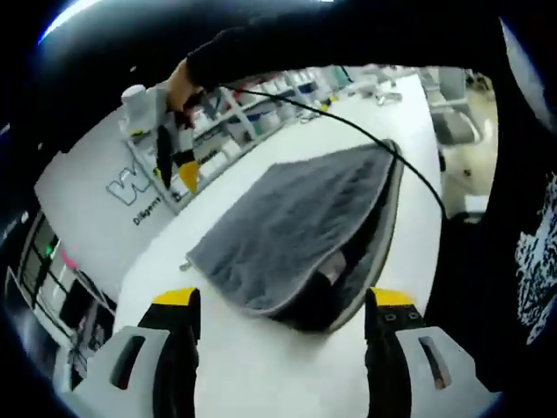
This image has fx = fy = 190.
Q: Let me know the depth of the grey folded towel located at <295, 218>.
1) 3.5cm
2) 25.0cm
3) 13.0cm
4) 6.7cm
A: 2)
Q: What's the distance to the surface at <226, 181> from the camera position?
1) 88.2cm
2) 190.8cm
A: 1)
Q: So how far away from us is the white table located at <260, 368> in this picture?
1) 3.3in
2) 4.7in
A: 2)
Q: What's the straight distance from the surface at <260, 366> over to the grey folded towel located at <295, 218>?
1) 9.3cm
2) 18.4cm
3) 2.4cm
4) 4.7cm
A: 2)
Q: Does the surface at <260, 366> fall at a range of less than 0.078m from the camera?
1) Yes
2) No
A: 2)
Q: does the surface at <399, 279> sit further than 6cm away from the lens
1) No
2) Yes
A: 2)
